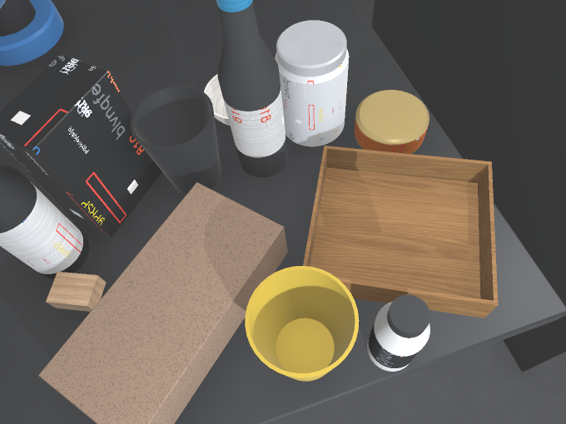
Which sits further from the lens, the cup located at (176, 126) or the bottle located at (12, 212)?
the cup
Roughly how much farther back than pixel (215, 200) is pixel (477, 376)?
60.0 cm
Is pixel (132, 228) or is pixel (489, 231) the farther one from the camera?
pixel (132, 228)
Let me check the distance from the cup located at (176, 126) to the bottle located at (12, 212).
20.0 cm
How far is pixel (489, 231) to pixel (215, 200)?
27.4 cm
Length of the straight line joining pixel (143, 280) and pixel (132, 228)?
12.0 cm
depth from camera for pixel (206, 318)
39.2 cm
